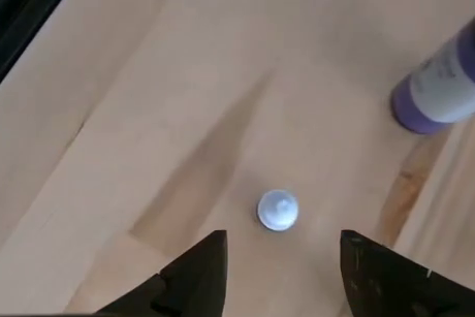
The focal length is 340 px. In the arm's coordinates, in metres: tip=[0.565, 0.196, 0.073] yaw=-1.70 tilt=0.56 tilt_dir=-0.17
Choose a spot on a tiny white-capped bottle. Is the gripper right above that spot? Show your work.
Tiny white-capped bottle: pixel (279, 210)
Where the gripper would land: (272, 247)
Offset right in the picture: about 0.000 m
Offset up in the picture: about 0.014 m
Picture right, in the arm's axes = (cos(yaw), sin(yaw)) = (cos(-1.70), sin(-1.70)) = (-0.129, -0.992)
Picture up, in the arm's axes = (-sin(yaw), cos(yaw)) = (0.992, -0.129)
Move = offset right * picture right + offset up * picture up = 0.000 * (-0.129, -0.992) + 0.014 * (0.992, -0.129) = (0.014, -0.002) m
Target = tip + move = (0.565, 0.196) + (0.014, -0.002) = (0.579, 0.194) m
Length of the move = sqrt(0.014^2 + (-0.002)^2) = 0.014 m
Lined up (within 0.02 m)? 0.014 < 0.02, so yes
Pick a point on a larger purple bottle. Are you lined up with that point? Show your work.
Larger purple bottle: pixel (467, 71)
Where the gripper would land: (272, 247)
Offset right in the picture: about 0.072 m
Offset up in the picture: about 0.067 m
Picture right, in the arm's axes = (cos(yaw), sin(yaw)) = (cos(-1.70), sin(-1.70)) = (-0.129, -0.992)
Picture up, in the arm's axes = (-sin(yaw), cos(yaw)) = (0.992, -0.129)
Move = offset right * picture right + offset up * picture up = 0.072 * (-0.129, -0.992) + 0.067 * (0.992, -0.129) = (0.057, -0.080) m
Target = tip + move = (0.565, 0.196) + (0.057, -0.080) = (0.622, 0.116) m
Length of the move = sqrt(0.057^2 + (-0.080)^2) = 0.098 m
Lined up (within 0.02 m)? 0.098 >= 0.02, so no
